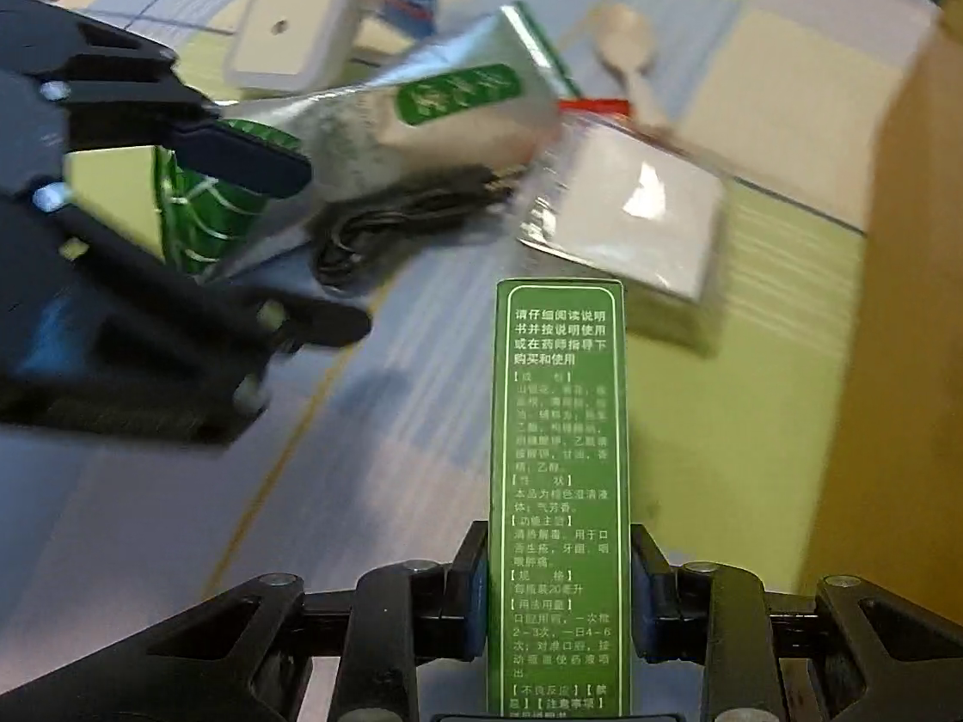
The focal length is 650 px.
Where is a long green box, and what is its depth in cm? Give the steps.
Position in the image: (557, 479)
Edges: (490, 498), (629, 498)
Apparent span = 629 - 490 = 139 px
Real span ≈ 2.5 cm
Depth = focal length * real span / apparent span = 650 * 2.5 / 139 = 11.7 cm
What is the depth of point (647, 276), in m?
0.213
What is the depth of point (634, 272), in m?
0.213
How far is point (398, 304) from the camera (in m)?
0.230
